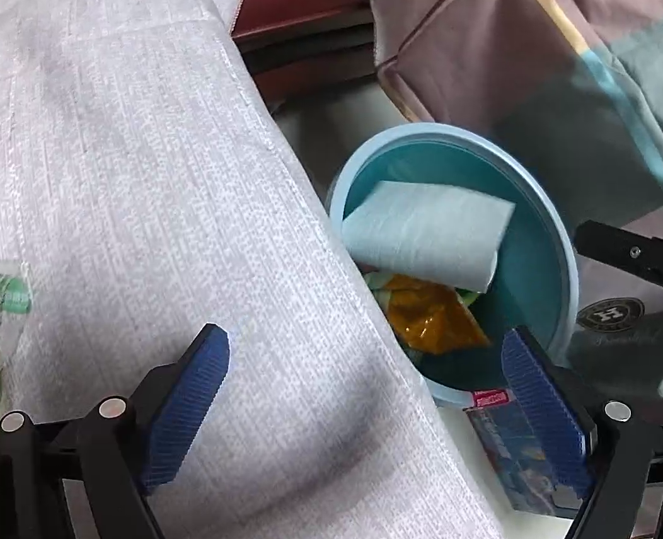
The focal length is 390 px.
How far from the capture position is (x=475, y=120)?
1.233ft

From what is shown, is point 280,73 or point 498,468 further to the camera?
point 498,468

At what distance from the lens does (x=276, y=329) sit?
0.515 feet

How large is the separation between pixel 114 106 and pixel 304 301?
0.137 meters

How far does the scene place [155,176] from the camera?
16.0 centimetres

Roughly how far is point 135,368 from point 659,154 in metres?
0.383

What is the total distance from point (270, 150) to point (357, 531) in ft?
0.604

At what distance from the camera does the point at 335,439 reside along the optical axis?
0.149 metres

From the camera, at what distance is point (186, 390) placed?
0.090 meters

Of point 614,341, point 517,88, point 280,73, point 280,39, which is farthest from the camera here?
point 280,73

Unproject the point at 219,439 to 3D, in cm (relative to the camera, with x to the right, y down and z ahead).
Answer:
(-4.4, 6.6, 13.6)

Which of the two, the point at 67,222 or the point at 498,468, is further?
the point at 498,468

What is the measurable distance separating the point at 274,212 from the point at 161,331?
7.3cm

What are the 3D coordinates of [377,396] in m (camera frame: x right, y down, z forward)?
(0.019, 0.055, 0.161)

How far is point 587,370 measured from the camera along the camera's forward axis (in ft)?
1.307

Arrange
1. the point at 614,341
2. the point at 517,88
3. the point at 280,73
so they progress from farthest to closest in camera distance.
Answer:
1. the point at 280,73
2. the point at 614,341
3. the point at 517,88

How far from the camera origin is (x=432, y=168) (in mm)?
352

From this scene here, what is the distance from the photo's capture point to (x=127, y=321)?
140 millimetres

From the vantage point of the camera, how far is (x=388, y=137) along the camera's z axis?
0.287m

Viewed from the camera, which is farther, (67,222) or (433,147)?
(433,147)

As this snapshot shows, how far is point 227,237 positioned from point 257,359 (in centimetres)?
5.3

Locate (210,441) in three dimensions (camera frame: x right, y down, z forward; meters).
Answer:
(-0.047, 0.067, 0.135)

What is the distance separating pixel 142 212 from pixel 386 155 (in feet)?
0.682
